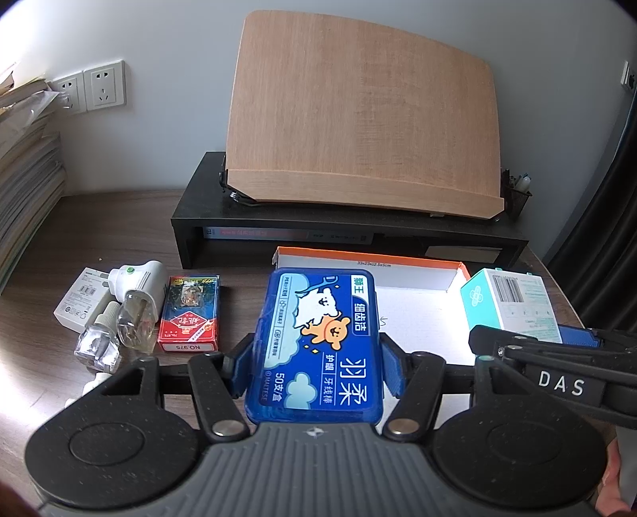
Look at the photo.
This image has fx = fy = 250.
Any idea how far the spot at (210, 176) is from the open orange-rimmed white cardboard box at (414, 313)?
Going straight from the spot at (210, 176) to the open orange-rimmed white cardboard box at (414, 313) covers 11.8 in.
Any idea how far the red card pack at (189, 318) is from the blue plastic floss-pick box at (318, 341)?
Going straight from the red card pack at (189, 318) to the blue plastic floss-pick box at (318, 341) covers 6.7 in.
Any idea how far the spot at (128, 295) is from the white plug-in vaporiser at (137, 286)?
Going straight from the spot at (128, 295) to the white plug-in vaporiser at (137, 286) covers 0.5 in.
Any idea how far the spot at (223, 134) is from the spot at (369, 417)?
Going straight from the spot at (223, 134) to the spot at (369, 417) covers 16.2 in.
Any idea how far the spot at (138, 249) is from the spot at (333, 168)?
Going straight from the spot at (138, 249) to the spot at (333, 168) covers 10.9 in.
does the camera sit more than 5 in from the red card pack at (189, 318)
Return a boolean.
True
